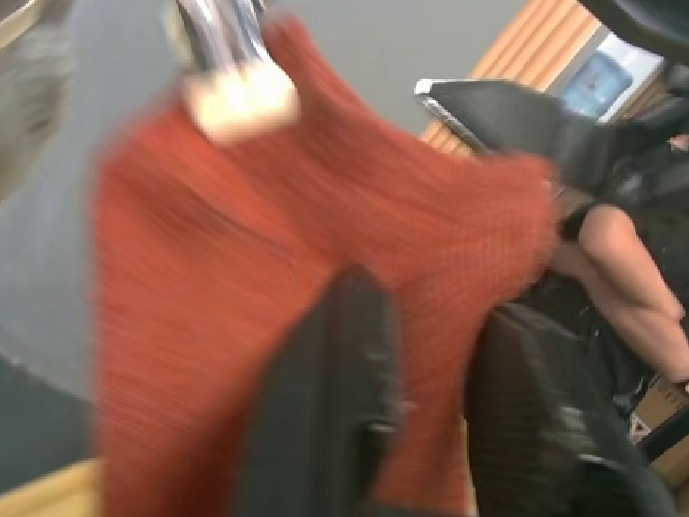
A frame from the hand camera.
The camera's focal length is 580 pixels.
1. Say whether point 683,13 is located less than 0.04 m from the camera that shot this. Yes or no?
no
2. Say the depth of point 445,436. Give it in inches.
around 3.5 in
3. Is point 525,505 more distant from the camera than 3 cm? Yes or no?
yes
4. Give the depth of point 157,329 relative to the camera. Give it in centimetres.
around 9.4 cm
